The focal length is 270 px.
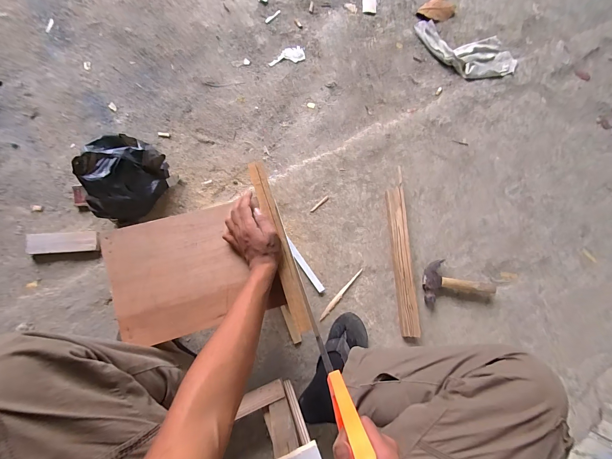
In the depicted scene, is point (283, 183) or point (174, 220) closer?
point (174, 220)

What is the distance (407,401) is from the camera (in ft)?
1.51

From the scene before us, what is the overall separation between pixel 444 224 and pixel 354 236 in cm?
28.7

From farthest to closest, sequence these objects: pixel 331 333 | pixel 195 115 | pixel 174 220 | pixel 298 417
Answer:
pixel 195 115 > pixel 331 333 > pixel 298 417 > pixel 174 220

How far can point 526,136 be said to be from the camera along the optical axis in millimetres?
898

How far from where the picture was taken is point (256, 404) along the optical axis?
59.5 cm

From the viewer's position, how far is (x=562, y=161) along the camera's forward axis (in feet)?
2.93

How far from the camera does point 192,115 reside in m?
0.80

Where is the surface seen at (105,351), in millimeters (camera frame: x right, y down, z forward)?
(-272, 165, 367)

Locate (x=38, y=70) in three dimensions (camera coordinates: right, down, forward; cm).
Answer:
(-73.2, -43.4, 73.8)

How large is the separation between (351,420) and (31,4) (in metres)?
1.28

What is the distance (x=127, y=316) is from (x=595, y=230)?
1.32 metres

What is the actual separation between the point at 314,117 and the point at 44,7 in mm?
826

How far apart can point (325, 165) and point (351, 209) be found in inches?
5.88

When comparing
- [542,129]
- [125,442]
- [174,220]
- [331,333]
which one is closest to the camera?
[125,442]

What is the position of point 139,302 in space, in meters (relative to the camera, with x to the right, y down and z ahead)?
(-0.304, 0.134, 0.494)

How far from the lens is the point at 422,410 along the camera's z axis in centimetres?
40.4

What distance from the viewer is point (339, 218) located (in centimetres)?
79.0

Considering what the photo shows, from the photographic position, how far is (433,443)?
1.223 feet

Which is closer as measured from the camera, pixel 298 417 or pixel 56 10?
pixel 298 417

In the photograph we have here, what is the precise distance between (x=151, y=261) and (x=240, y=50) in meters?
0.70

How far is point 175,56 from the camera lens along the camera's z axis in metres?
0.81

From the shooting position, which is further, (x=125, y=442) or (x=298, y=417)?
(x=298, y=417)
